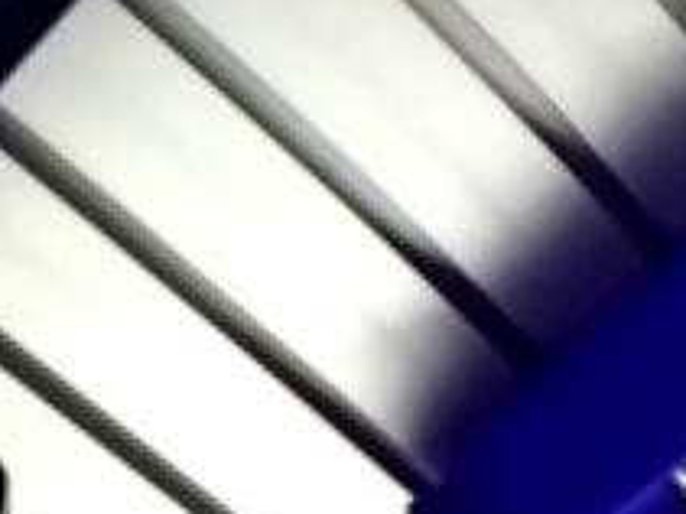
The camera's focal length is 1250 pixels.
Q1. How far away does pixel column 329, row 496 sit from the point where this was shot?
[a] 37 centimeters
[b] 61 centimeters
A1. a

Q2. What's the depth of pixel column 564, row 86 in this frame?
[a] 33 centimeters
[b] 18 centimeters
A2. a

Q3. the depth at pixel column 570, row 102?
[a] 33 centimeters
[b] 22 centimeters
A3. a

Q4. Could you estimate how far pixel column 196, row 424 is from the camera?
[a] 56 centimeters
[b] 36 centimeters
A4. b

Q5. Depth to pixel column 482, row 401, please.
[a] 37 centimeters
[b] 205 centimeters
[c] 115 centimeters
[d] 65 centimeters
A5. a

Q6. Pixel column 63, row 473: less than 20 centimeters from camera?
[a] Yes
[b] No
A6. b

Q7. Where along the depth axis is pixel column 544, row 287, counting from the camera?
[a] 71 centimeters
[b] 35 centimeters
A7. b

